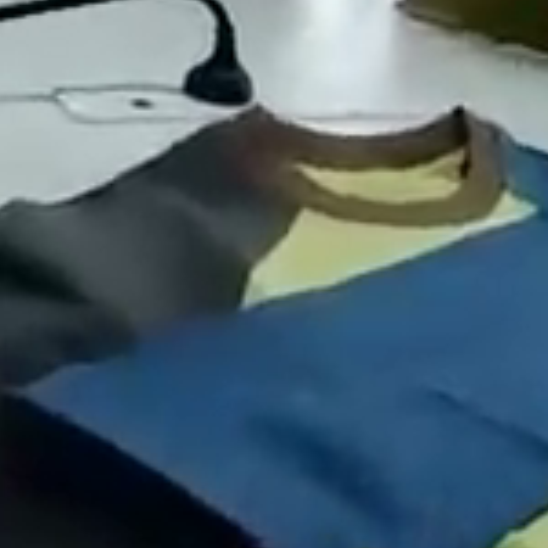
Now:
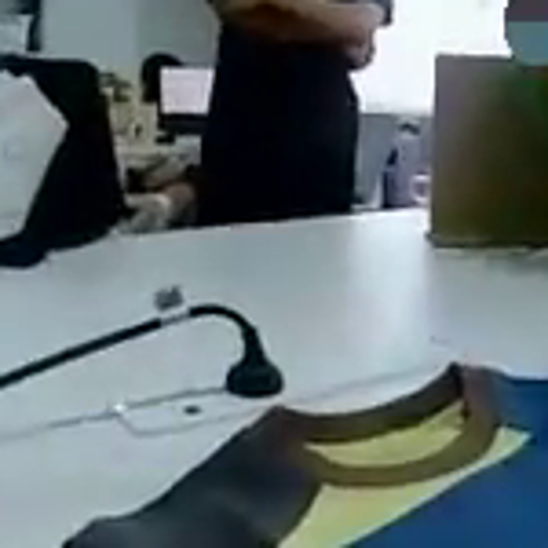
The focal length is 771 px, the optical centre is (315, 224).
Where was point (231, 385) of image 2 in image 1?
[191, 86]
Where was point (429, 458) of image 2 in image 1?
[428, 203]
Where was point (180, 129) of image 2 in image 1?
out of view
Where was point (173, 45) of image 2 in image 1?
out of view
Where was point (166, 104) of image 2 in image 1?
out of view
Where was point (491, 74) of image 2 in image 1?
out of view
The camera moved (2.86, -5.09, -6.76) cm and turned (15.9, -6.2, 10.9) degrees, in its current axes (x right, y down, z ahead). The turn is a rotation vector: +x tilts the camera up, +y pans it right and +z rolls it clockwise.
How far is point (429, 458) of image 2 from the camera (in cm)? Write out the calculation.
In image 1: (428, 203)
Lens distortion: too large to triangulate
Depth ≈ 37.6 cm
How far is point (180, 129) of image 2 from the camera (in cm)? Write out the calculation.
In image 1: out of view, so can't triangulate
Depth ≈ 338.4 cm
